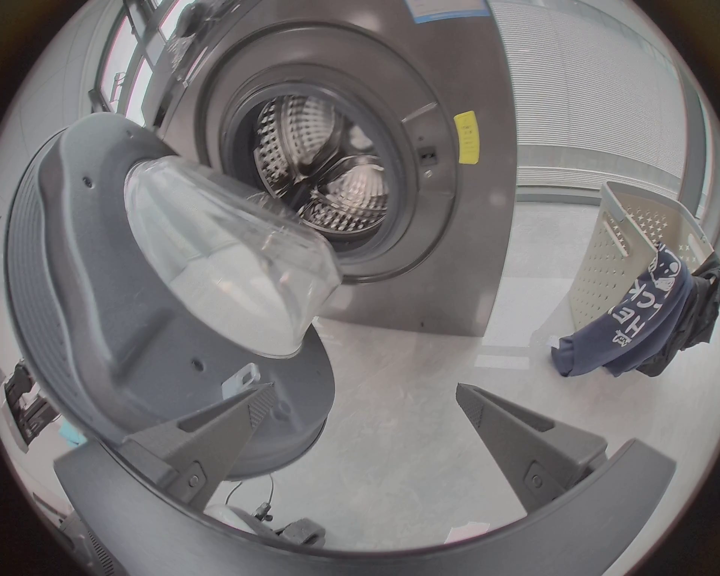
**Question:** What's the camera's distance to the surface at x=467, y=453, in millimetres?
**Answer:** I'd estimate 317 mm.

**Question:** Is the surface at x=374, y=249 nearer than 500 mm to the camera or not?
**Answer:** yes

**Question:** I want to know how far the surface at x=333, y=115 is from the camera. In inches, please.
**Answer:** About 15.6 in from the camera.

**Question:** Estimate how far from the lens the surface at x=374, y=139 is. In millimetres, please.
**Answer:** The camera is 191 mm from the surface at x=374, y=139.

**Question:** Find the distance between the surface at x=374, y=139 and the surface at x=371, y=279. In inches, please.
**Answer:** 10.5 in

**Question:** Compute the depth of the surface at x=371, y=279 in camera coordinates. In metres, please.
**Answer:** That's 0.410 m.

